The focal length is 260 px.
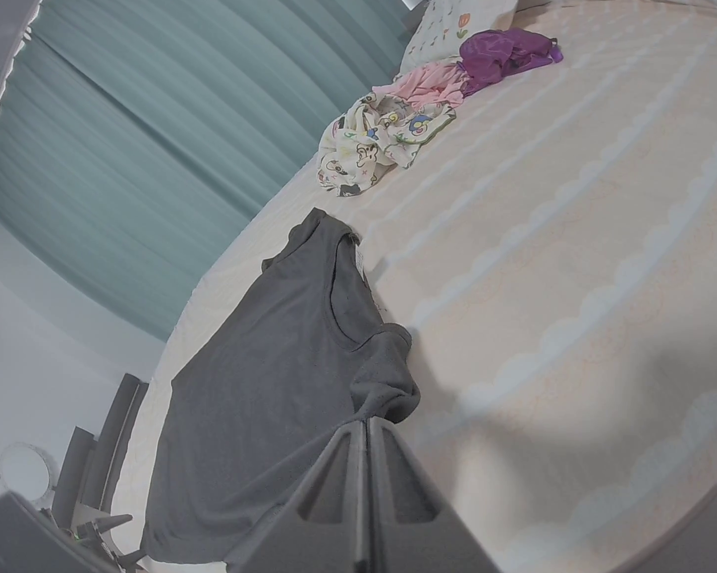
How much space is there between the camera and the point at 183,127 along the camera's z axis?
1.209m

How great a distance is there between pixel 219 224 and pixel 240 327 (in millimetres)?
1517

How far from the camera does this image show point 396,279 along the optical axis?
0.230 meters

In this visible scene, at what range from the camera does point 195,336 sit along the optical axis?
68.0 cm

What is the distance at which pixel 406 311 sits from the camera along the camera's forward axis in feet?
0.656

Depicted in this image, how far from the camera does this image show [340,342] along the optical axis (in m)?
0.217

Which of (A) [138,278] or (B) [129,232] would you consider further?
(A) [138,278]

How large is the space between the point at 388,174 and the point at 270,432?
0.377 metres

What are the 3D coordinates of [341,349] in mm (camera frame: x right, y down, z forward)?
(-14, 53, 210)

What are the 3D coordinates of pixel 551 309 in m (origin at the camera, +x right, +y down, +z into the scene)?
(0.108, 0.013, 0.123)

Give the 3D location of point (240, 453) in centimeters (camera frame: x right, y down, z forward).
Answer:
(-12.0, 16.8, 21.7)

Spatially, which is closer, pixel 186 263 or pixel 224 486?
pixel 224 486

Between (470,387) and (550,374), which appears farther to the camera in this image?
(470,387)

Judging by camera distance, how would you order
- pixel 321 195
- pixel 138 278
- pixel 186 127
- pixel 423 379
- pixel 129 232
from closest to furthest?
pixel 423 379
pixel 321 195
pixel 186 127
pixel 129 232
pixel 138 278

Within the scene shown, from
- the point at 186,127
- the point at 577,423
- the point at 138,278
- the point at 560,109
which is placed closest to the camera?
the point at 577,423

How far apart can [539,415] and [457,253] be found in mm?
132

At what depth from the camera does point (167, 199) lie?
56.96 inches

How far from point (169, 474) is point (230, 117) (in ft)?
5.457

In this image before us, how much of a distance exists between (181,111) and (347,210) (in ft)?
5.115

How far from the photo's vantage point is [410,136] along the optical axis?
1.242 ft

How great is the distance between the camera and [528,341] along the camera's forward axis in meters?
0.123

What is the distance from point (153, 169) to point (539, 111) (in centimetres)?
196.5

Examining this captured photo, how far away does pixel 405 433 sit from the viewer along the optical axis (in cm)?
14.1
